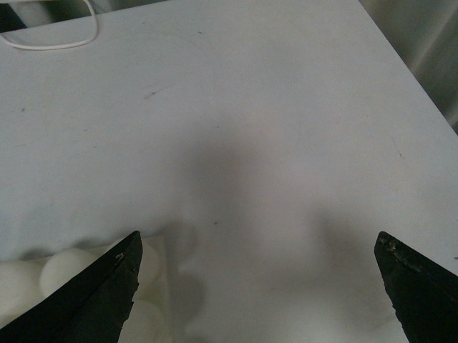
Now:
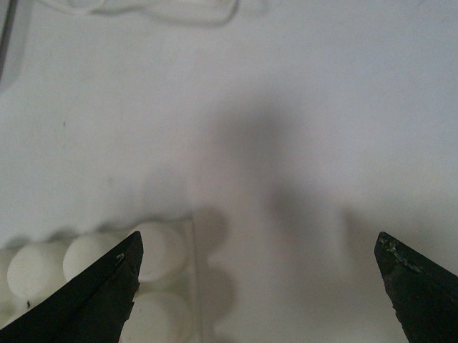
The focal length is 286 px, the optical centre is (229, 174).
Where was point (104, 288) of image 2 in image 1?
on the gripper
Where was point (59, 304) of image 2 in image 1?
on the gripper
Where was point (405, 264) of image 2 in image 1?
on the gripper
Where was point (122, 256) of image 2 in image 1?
on the gripper
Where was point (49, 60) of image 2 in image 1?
out of view
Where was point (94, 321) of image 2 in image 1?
on the gripper
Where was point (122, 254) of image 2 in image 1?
on the gripper
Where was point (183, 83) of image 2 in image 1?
out of view
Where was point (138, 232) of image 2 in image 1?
on the gripper
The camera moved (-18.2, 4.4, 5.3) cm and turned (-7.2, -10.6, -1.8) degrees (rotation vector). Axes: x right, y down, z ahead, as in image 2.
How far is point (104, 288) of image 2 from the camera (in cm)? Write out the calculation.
Same point in image 1: it moves with the camera, so can't triangulate
Depth ≈ 7.4 cm
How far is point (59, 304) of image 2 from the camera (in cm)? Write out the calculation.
Same point in image 1: it moves with the camera, so can't triangulate
Depth ≈ 6.5 cm
